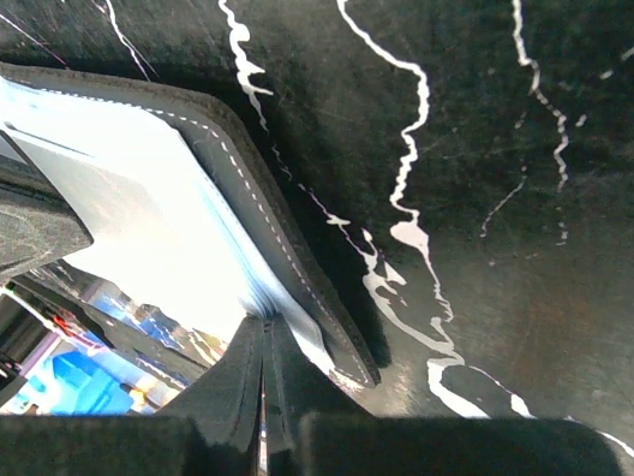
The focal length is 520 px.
- Please report the distance between the lens and the spot at (484, 343). Reply in plain English.
- Maybe 0.107 m.
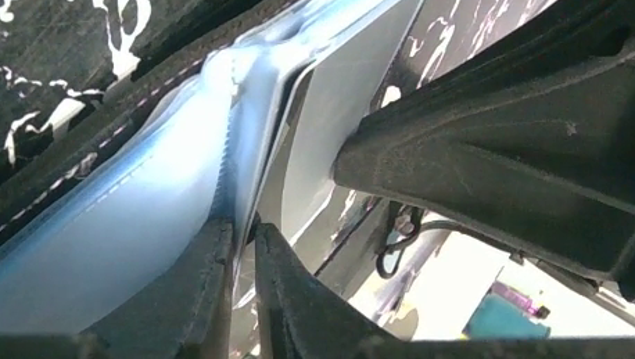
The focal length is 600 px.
- Please report the distance between the lens and the spot at (581, 190). Reply in plain English.
- Maybe 0.159 m.
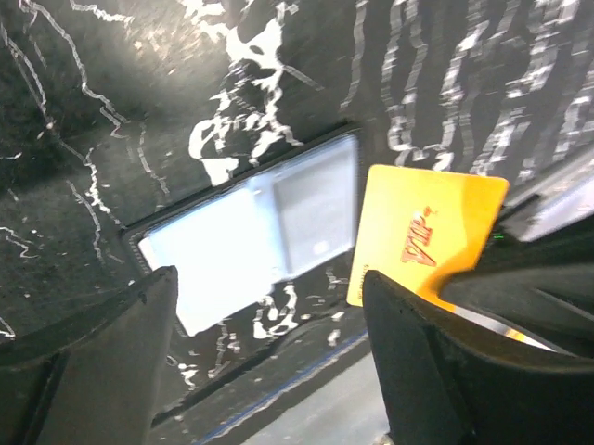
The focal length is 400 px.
- Please report the distance between the lens and the spot at (261, 226). Reply in plain English.
- Maybe 0.246 m.
